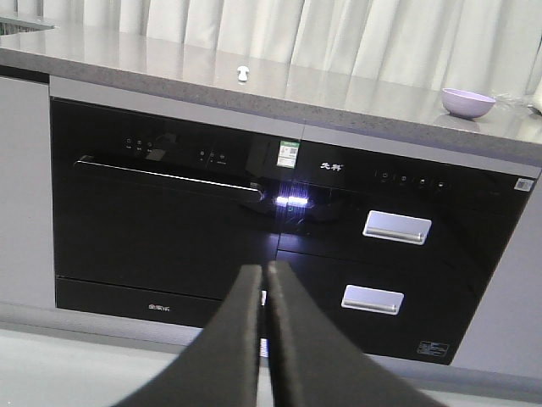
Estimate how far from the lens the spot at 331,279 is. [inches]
That's 45.5 in.
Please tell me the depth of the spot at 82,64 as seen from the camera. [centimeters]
Its depth is about 92.3 cm.
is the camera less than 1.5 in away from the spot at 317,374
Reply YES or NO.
NO
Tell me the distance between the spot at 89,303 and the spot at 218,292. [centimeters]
Just about 36.8 cm.
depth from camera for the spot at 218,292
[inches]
Looks like 46.4 in.
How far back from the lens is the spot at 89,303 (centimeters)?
Somewhere near 120.0 cm.
